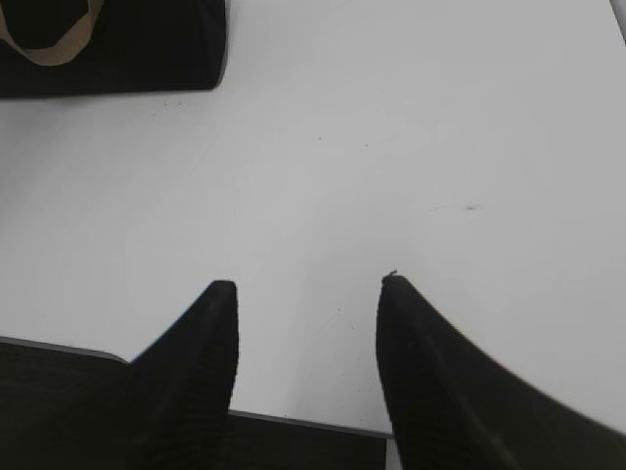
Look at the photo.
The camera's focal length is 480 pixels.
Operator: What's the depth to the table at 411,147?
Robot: 41.8 cm
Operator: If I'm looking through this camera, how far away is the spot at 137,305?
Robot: 33.9 cm
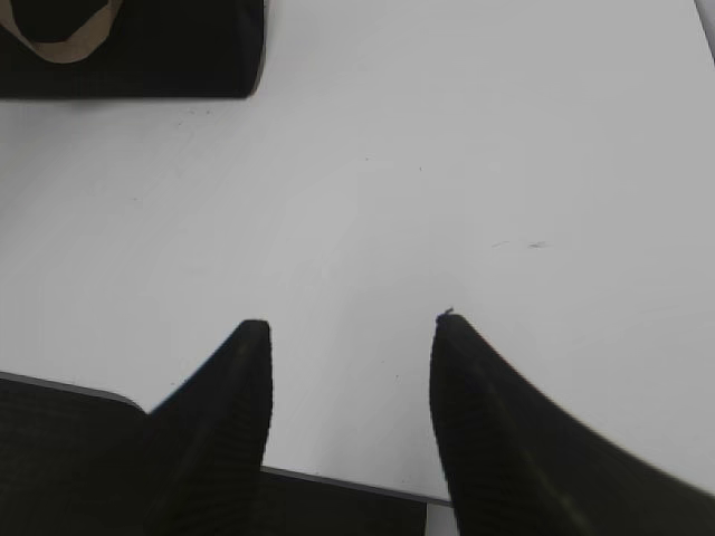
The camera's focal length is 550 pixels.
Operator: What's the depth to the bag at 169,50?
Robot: 41.8 cm
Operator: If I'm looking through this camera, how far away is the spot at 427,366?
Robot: 33.7 cm
